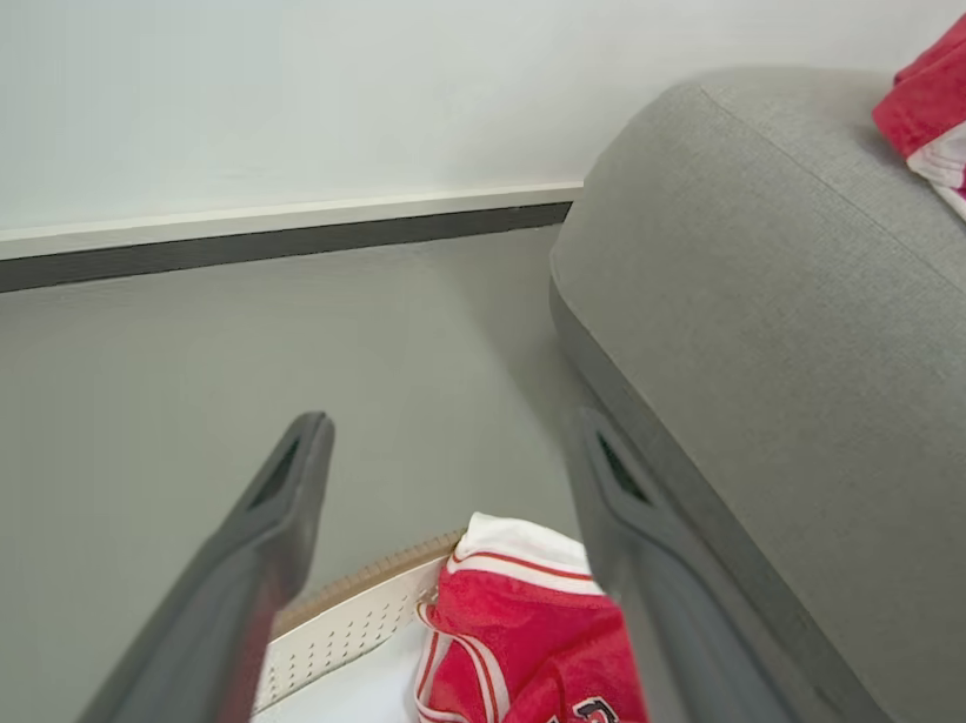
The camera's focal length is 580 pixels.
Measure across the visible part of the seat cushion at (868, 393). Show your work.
Real size: about 49.4 cm
Endpoints: (868, 73), (868, 695)
Size in pixels = 695 - 73 = 622 px
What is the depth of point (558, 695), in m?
0.341
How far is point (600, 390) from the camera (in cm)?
59.8
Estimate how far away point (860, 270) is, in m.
0.367
